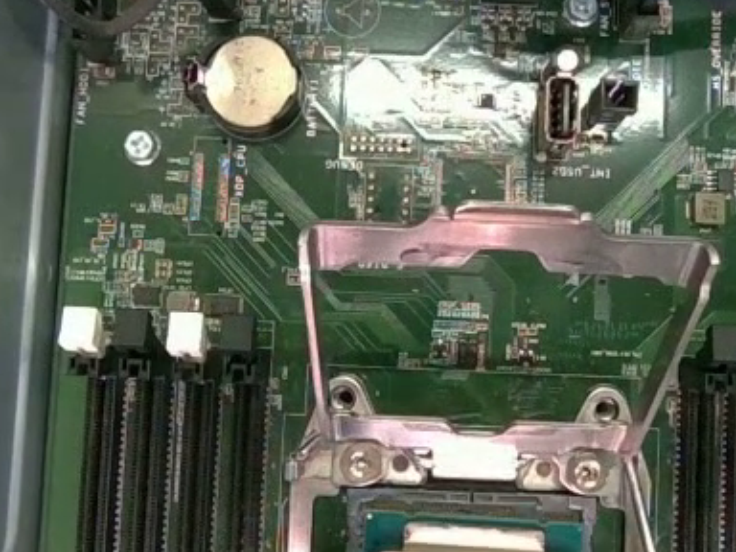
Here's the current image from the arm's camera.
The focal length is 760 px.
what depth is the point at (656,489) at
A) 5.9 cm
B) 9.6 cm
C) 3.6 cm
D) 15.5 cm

D

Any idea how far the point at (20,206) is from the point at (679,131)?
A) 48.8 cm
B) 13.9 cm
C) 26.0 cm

B

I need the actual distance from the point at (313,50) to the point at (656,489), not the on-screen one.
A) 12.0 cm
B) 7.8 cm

A

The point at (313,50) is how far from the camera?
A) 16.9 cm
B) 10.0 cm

A

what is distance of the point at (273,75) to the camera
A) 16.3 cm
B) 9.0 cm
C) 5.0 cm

A

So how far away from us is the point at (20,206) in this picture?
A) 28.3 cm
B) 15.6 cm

B

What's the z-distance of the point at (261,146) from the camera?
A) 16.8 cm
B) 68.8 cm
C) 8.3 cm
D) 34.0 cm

A

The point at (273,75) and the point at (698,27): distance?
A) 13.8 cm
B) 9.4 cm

B

